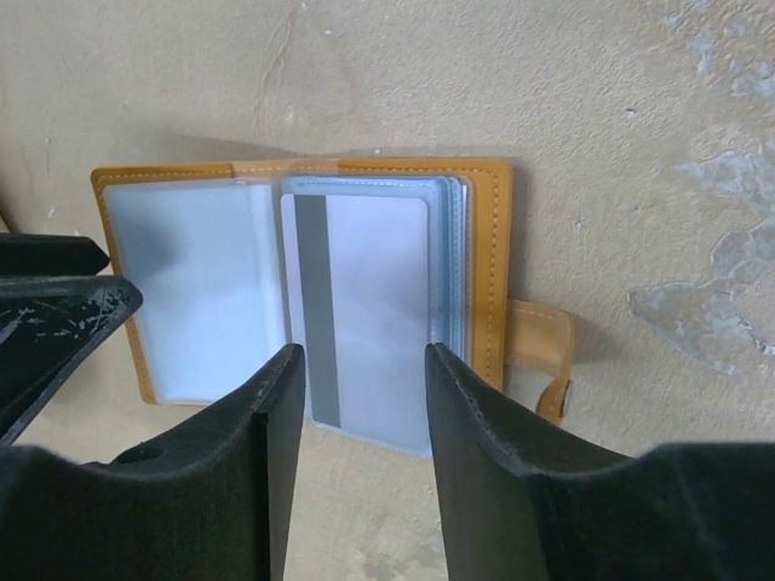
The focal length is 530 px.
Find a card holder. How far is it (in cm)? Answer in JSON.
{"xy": [200, 218], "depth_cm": 18.5}
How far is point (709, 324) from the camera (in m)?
0.139
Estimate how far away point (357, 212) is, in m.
0.163
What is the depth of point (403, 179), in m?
0.155
